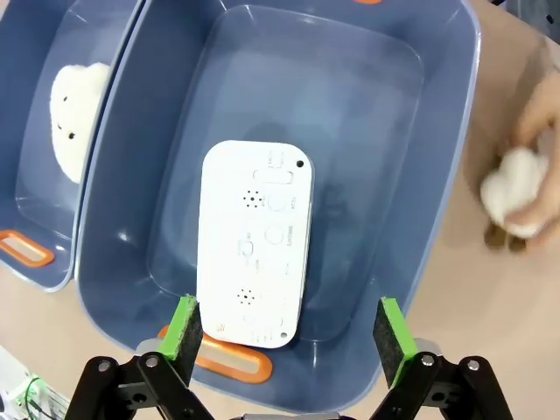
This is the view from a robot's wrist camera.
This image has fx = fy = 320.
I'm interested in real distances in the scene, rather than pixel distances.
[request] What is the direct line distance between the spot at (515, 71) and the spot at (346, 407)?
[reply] 30.4 cm
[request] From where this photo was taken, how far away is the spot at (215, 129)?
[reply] 24.4 cm
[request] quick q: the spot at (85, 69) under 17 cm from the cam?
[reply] nope
